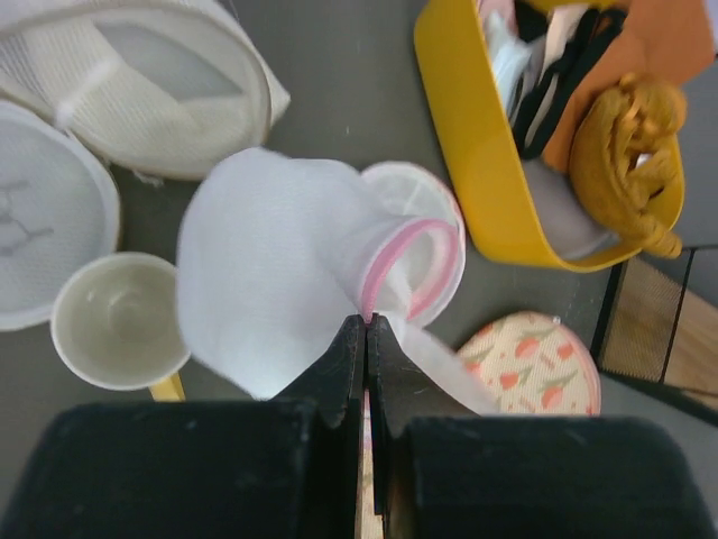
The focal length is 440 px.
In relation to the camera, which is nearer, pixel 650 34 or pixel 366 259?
pixel 366 259

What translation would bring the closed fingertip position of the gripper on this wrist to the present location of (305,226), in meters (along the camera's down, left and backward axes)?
(-0.035, 0.022, -0.011)

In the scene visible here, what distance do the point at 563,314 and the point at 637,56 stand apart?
283 millimetres

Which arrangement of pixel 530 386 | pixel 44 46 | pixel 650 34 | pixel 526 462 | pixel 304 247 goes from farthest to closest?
pixel 530 386
pixel 650 34
pixel 44 46
pixel 304 247
pixel 526 462

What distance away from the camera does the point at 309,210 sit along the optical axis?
160mm

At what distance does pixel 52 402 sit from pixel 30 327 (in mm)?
59

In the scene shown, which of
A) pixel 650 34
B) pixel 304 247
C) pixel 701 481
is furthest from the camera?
pixel 701 481

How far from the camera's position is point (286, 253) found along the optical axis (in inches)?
6.45

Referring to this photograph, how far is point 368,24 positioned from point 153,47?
0.693 feet

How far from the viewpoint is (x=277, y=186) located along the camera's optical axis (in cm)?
16.6

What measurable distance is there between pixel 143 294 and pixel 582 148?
0.389 m

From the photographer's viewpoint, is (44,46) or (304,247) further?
(44,46)

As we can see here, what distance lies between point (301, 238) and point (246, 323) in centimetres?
4.4

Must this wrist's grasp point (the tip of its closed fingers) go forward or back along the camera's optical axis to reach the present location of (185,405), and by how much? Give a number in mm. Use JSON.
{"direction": "back", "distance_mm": 115}

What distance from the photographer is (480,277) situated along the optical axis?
484mm

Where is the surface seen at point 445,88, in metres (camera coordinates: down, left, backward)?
(-0.173, -0.077, -0.414)

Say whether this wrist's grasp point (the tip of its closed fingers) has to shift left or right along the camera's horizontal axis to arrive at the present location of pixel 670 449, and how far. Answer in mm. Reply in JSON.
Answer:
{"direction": "right", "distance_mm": 21}

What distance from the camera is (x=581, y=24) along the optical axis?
1.223ft

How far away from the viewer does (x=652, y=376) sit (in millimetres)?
561

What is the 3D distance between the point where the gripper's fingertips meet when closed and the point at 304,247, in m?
0.037

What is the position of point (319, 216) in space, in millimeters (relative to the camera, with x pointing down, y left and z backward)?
(-19, 16, -158)

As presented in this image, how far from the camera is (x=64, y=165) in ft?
1.062

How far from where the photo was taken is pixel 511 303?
0.499 meters

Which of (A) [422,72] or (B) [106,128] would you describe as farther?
(A) [422,72]

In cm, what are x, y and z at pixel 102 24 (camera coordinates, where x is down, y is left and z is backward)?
(-18.1, 19.3, -31.8)

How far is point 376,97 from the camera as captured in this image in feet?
1.442

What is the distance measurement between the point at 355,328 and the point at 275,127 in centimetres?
31.9
